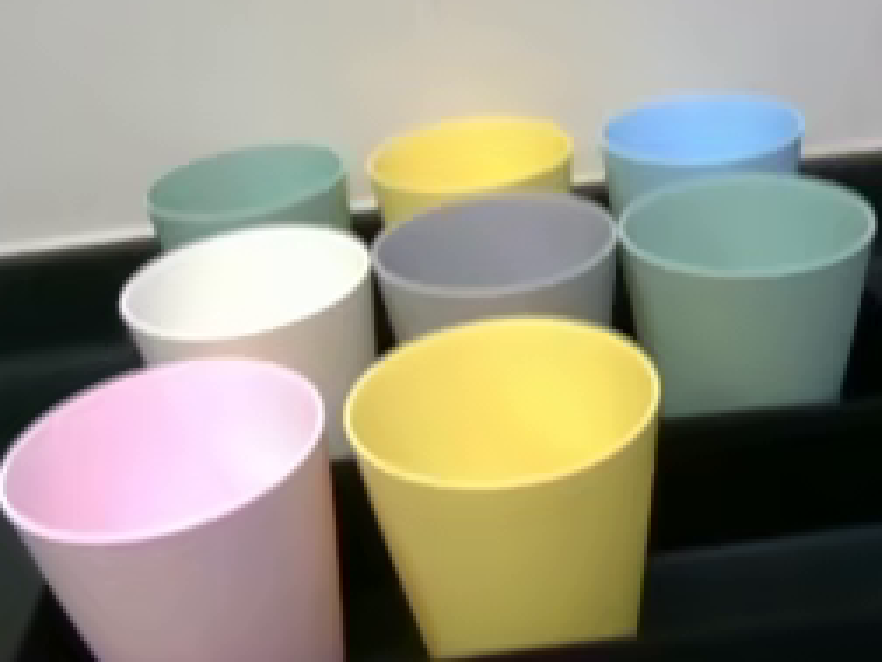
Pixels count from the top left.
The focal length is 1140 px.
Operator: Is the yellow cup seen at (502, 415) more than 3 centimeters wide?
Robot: Yes.
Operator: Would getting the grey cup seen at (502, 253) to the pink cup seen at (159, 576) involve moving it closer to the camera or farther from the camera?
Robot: Closer.
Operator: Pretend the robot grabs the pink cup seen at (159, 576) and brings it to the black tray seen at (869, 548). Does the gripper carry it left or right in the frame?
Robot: Right.
